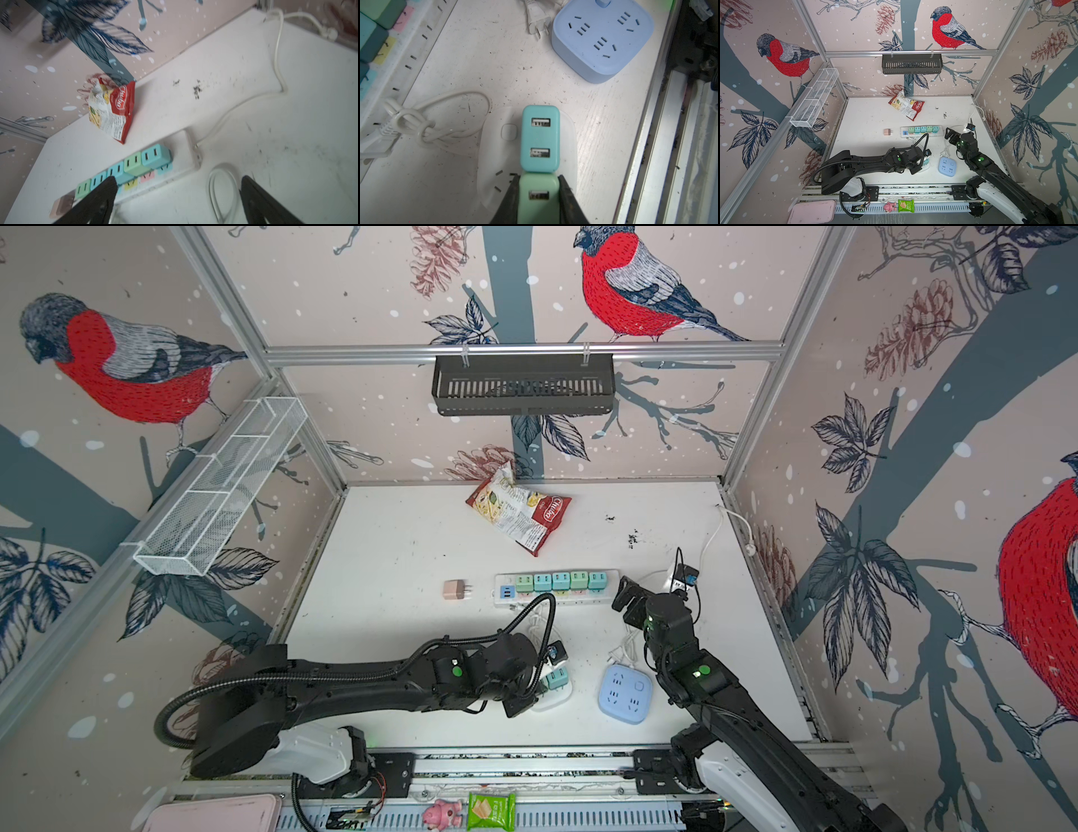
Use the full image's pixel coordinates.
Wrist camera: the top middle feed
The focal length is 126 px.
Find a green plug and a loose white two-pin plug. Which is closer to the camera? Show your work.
Green plug: at (538, 193), depth ≈ 7.8 cm
Loose white two-pin plug: at (537, 25), depth ≈ 16.9 cm
Compare the depths: 7.8 < 16.9
Closer: green plug
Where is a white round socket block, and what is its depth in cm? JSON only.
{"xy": [495, 155], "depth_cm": 12.5}
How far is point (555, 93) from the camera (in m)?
0.164
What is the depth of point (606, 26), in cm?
14.4
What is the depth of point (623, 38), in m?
0.141
